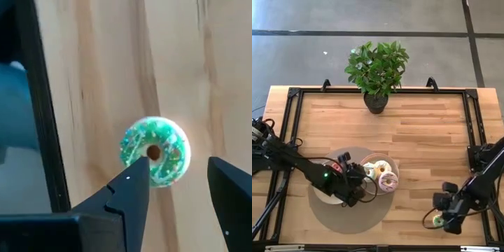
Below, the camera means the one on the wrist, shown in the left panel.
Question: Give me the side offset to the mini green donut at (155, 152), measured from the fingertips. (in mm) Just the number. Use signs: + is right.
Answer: -13

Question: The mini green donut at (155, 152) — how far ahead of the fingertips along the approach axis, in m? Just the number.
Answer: 0.052

